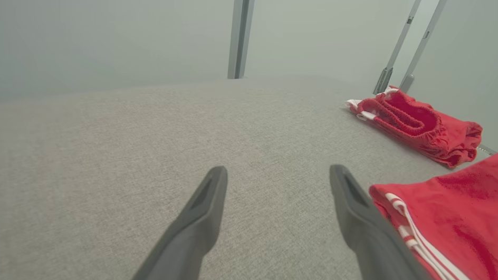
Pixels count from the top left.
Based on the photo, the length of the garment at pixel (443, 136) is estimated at 16.8 centimeters.
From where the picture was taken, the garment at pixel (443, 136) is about 34.6 centimeters away.
